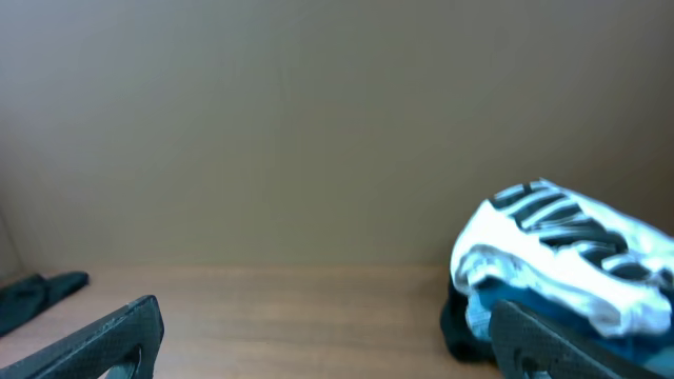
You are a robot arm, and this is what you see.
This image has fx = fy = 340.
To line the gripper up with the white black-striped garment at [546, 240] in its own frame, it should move 23.0 cm right and 13.4 cm down.
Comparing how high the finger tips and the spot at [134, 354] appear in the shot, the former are higher.
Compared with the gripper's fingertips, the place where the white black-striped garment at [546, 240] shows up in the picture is higher.
